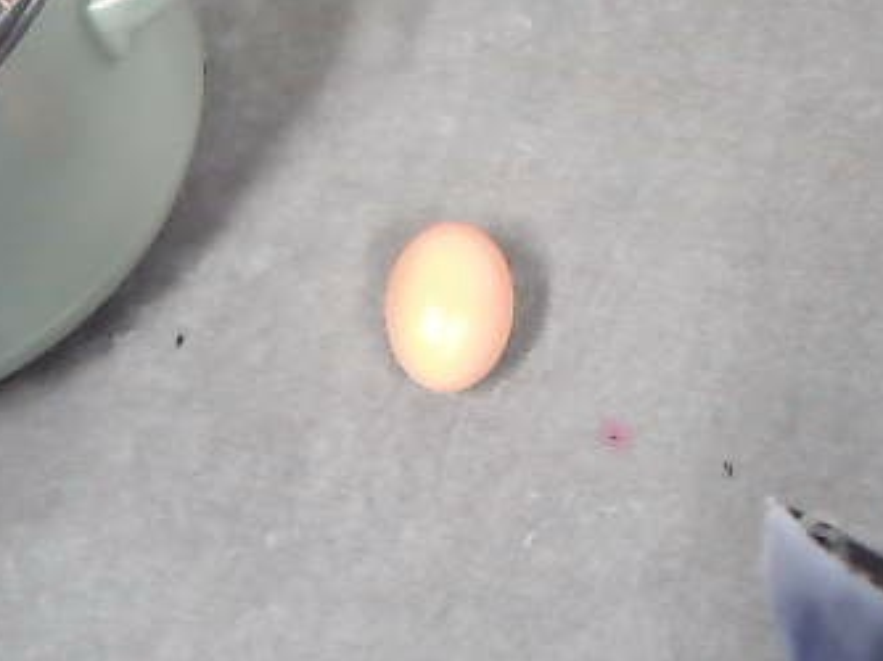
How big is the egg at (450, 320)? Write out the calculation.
Physical size ≈ 5.6 cm
Opposite edges: (450, 223), (450, 389)
Size in the image = 389 − 223 = 166 px
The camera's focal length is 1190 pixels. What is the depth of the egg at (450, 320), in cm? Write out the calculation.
Distance = focal length × physical size / size in the image = 1190 × 5.6 / 166 = 40.1 cm
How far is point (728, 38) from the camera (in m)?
0.454
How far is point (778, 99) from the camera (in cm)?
43.9
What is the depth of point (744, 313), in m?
0.404
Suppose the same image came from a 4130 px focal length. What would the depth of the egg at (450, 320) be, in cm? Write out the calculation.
Distance = focal length × physical size / size in the image = 4130 × 5.6 / 166 = 139.3 cm
